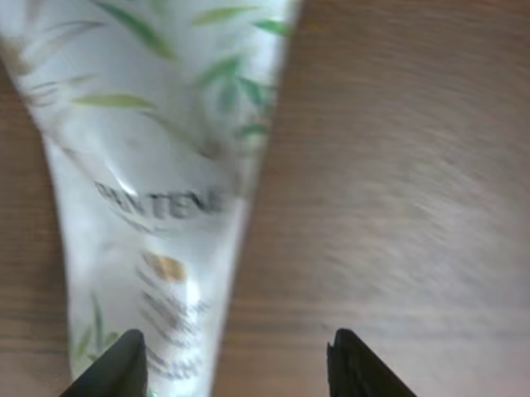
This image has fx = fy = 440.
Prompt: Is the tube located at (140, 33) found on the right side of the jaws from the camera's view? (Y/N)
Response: N

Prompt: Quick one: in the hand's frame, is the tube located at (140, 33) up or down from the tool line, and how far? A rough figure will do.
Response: You'd move 0.06 m up.

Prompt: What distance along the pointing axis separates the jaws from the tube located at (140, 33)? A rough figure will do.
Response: 0.04 m ahead.

